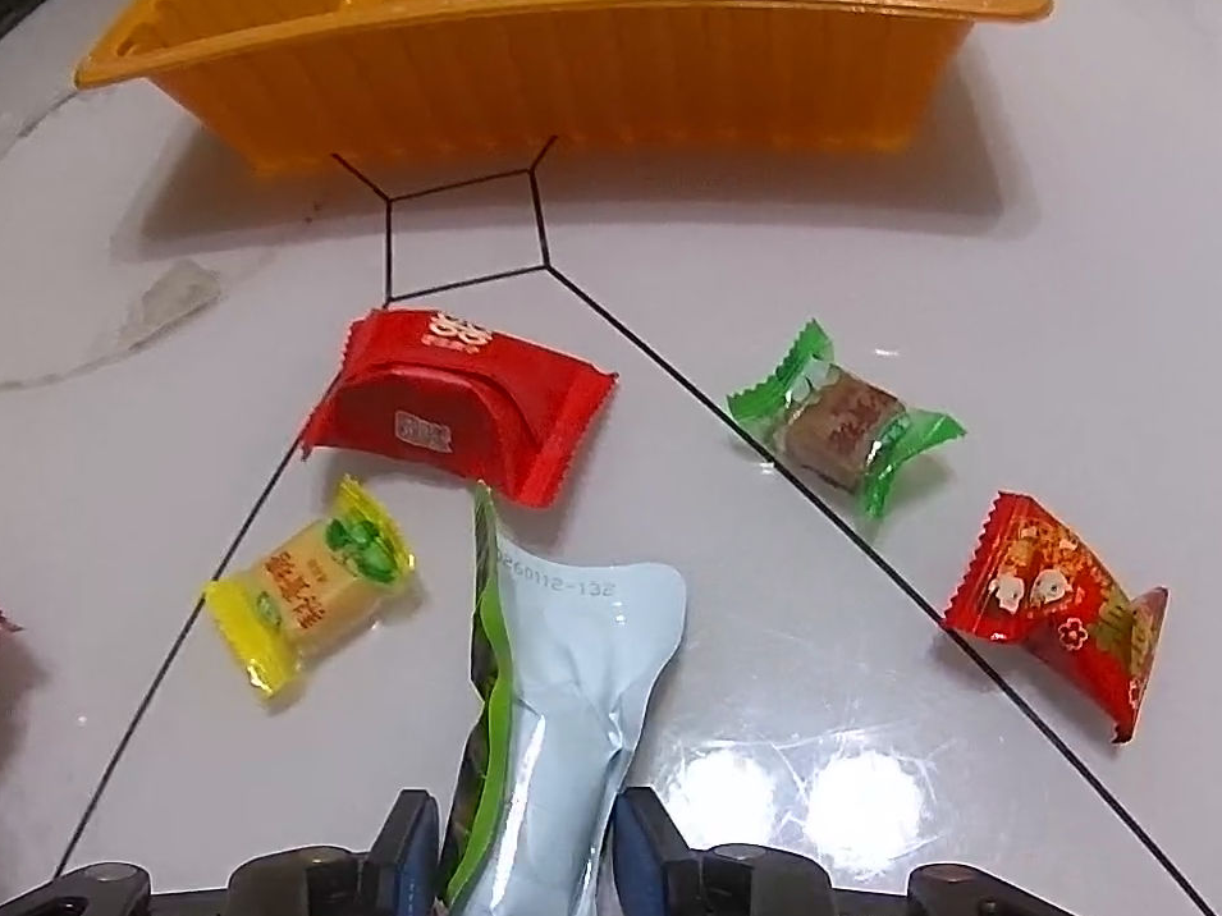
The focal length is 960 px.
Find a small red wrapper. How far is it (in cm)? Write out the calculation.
Location: (431, 386)
Edges: (338, 373), (584, 433)
Apparent size = sqrt((584 - 338)**2 + (433 - 373)**2) = 253 px
Actual size ~ 5.7 cm
Distance from the camera = focal length * actual size / apparent size = 960 * 5.7 / 253 = 21.6 cm
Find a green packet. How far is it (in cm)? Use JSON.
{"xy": [829, 421], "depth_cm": 19.3}
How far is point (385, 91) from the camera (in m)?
0.25
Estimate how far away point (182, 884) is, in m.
0.19
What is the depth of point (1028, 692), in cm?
17.5
